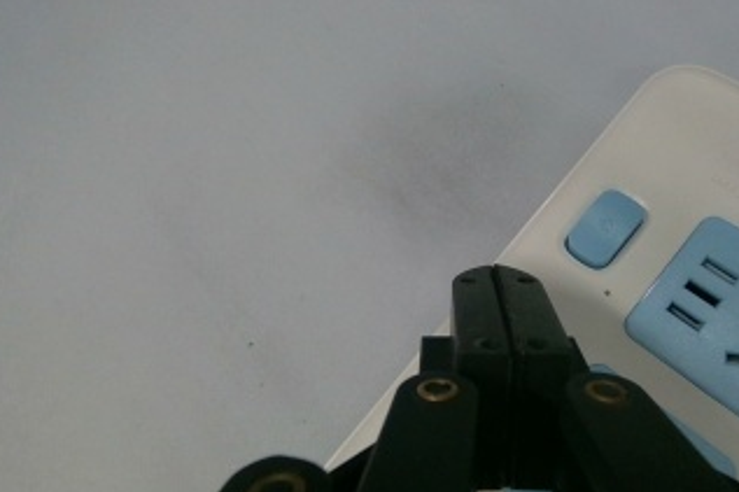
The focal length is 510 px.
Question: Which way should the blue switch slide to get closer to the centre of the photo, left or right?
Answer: left

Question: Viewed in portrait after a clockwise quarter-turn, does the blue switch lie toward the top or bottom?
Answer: bottom

